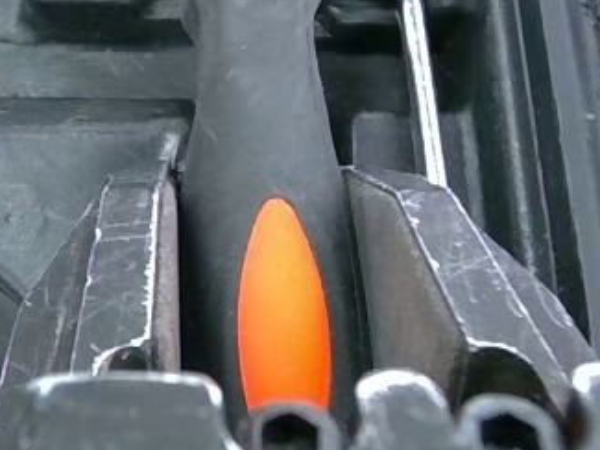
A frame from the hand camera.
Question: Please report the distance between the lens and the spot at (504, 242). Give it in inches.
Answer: 4.9 inches

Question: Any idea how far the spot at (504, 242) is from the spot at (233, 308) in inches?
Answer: 2.3 inches

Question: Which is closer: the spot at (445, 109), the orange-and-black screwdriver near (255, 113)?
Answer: The orange-and-black screwdriver near (255, 113)

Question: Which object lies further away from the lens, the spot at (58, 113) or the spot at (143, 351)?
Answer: The spot at (58, 113)

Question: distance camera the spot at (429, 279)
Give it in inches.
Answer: 2.8 inches

